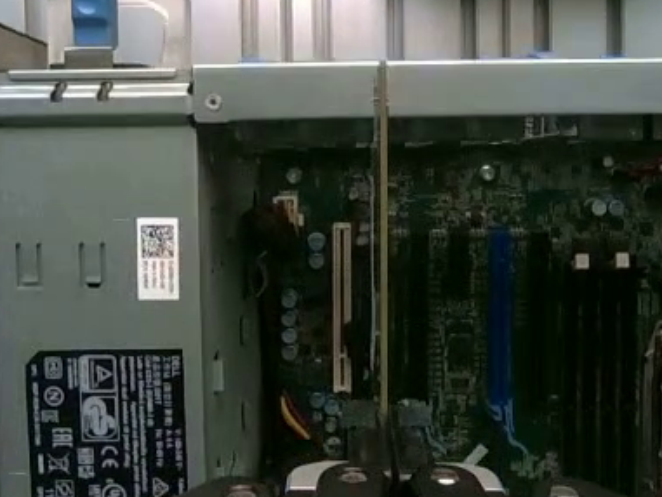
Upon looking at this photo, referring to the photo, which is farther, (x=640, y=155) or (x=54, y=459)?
(x=640, y=155)

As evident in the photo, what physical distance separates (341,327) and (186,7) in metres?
0.177

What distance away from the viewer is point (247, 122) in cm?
20.8

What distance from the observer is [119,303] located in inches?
8.52

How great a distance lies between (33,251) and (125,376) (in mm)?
48

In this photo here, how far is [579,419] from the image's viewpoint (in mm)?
364

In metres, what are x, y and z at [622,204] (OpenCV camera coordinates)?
(0.149, -0.023, 0.344)

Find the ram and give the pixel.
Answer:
(381,259)

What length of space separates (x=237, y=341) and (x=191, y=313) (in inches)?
3.25

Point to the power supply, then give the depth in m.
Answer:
(89, 346), 0.218 m

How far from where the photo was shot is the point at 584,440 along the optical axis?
0.365 m

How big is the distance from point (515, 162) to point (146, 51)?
0.199m

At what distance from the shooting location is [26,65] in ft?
0.768

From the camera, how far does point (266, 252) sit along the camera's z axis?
0.314 meters

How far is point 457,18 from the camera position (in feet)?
1.184

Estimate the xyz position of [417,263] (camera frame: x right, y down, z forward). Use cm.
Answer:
(4.5, 0.7, 35.6)

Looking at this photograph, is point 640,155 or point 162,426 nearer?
point 162,426

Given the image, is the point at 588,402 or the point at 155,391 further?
the point at 588,402

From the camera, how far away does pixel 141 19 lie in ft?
0.775
